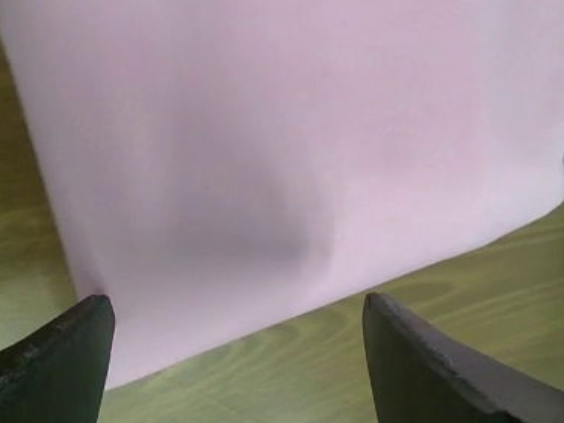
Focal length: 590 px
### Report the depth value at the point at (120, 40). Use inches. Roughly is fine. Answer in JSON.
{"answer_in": 5}

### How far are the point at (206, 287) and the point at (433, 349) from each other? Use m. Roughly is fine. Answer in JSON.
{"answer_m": 0.08}

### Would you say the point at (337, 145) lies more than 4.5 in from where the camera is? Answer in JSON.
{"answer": true}

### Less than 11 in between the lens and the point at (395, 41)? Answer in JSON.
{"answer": true}

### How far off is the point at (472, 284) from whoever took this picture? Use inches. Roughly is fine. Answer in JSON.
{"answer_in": 11}

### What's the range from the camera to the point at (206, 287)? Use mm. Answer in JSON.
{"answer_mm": 166}

